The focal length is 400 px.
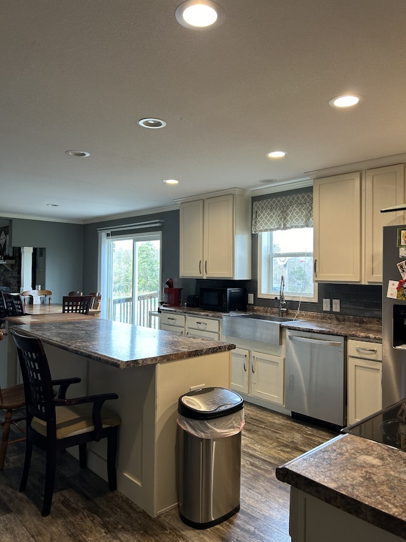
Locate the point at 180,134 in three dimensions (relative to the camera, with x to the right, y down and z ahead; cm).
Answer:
(-16, -98, 285)

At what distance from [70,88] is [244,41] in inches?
39.5

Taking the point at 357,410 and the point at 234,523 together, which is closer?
the point at 234,523

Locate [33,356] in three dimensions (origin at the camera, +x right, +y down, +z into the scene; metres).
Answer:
(-0.92, 0.47, 2.15)

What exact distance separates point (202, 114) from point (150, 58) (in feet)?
2.29

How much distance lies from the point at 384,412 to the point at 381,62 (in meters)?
1.54

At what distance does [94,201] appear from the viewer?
18.9 ft

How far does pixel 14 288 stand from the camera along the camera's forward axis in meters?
8.04

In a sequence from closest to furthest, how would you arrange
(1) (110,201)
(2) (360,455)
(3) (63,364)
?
1. (2) (360,455)
2. (3) (63,364)
3. (1) (110,201)

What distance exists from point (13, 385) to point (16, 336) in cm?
180

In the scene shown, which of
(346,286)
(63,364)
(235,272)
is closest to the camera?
(63,364)

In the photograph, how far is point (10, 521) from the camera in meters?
2.11

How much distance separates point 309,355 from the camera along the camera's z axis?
3.54 metres

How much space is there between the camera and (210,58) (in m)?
1.83

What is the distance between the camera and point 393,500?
0.80 m

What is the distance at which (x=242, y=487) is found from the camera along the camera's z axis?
2527 mm

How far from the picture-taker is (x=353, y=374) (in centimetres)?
328

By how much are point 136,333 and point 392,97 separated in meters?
2.20

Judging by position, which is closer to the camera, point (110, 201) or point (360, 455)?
point (360, 455)

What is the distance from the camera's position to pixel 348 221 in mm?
3590

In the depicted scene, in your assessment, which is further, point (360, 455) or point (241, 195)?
point (241, 195)

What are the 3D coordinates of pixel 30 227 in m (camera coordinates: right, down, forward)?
(-3.24, -0.82, 7.42)

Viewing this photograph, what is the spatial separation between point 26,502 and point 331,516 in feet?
6.83
